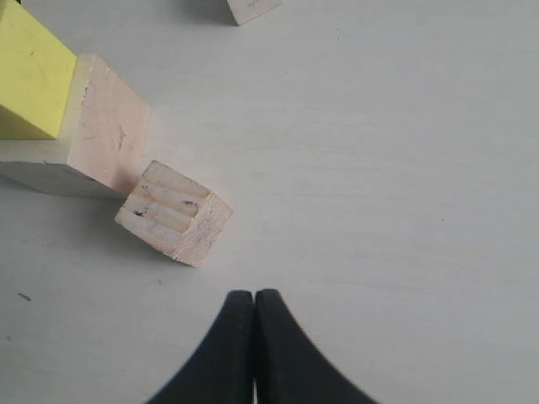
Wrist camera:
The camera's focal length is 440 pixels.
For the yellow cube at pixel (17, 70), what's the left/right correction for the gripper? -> 12.9 centimetres left.
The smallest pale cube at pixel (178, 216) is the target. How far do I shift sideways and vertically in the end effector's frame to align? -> 4.4 centimetres left / 3.5 centimetres down.
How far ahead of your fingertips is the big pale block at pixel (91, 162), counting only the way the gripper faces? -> Roughly 19.3 centimetres.
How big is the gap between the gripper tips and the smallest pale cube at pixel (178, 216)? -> Roughly 17.1 centimetres.
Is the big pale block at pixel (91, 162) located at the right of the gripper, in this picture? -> No.
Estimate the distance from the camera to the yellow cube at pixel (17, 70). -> Roughly 25.3 centimetres.
